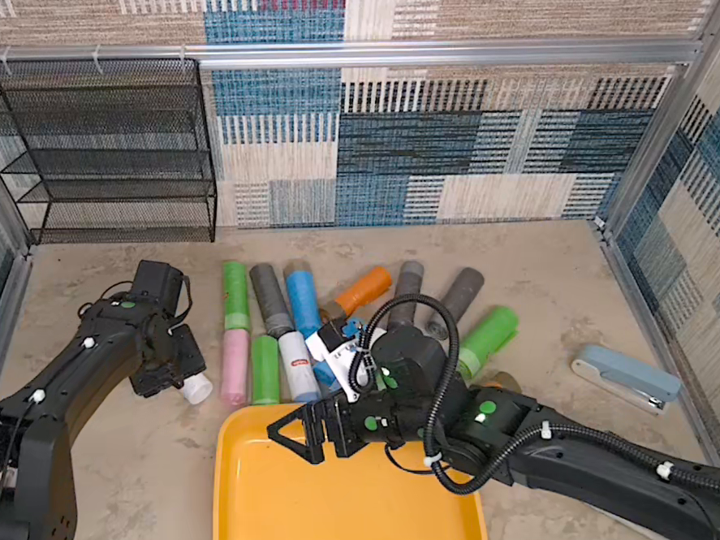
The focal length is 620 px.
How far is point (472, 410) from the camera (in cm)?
60.1
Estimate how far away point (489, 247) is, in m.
1.201
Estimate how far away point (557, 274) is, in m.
1.158
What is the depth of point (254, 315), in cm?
109.1
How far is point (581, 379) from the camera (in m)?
1.012
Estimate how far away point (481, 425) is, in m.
0.580
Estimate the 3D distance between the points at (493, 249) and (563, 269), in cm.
13.5
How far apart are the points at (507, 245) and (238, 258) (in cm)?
53.0
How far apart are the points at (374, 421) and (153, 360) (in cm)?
28.1
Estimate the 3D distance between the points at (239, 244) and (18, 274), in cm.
44.6
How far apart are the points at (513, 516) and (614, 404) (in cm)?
27.0
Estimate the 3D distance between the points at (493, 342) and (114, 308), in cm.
64.6
